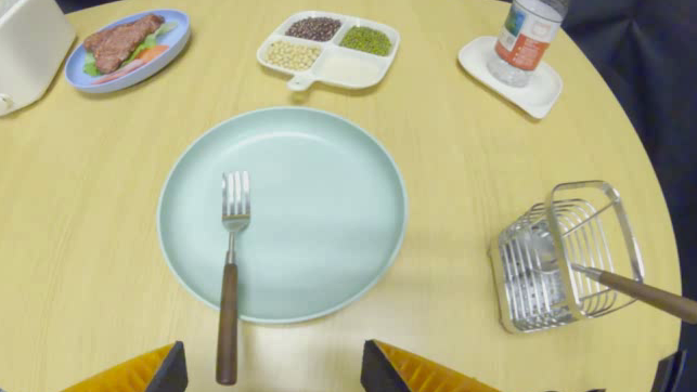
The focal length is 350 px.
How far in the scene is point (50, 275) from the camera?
232mm

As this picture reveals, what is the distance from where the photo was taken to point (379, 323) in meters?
0.254

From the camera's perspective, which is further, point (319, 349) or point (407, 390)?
point (319, 349)

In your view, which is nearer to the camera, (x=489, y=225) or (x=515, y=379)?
(x=515, y=379)

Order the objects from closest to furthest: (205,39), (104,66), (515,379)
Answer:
(515,379)
(104,66)
(205,39)

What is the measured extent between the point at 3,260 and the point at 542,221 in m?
0.509

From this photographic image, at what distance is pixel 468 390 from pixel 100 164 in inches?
15.47

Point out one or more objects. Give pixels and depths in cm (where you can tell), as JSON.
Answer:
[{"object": "wire cutlery holder", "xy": [566, 253]}, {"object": "plate", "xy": [328, 198], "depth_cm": 30.1}, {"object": "brown-handled utensil", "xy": [635, 290]}, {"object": "fork", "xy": [230, 273], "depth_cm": 23.6}]

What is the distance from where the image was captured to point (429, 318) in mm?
258

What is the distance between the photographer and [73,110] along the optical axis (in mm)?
349

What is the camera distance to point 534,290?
260 millimetres

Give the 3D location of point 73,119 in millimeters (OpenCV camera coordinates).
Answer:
(-352, -119, 341)

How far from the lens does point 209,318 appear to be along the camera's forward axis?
0.242 m

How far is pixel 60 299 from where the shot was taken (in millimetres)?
222

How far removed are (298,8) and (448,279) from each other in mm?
510

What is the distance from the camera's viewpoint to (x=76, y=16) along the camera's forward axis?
0.514 m

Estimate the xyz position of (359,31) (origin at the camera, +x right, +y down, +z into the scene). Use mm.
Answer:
(25, -259, 436)

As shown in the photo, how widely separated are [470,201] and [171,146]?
0.306 metres
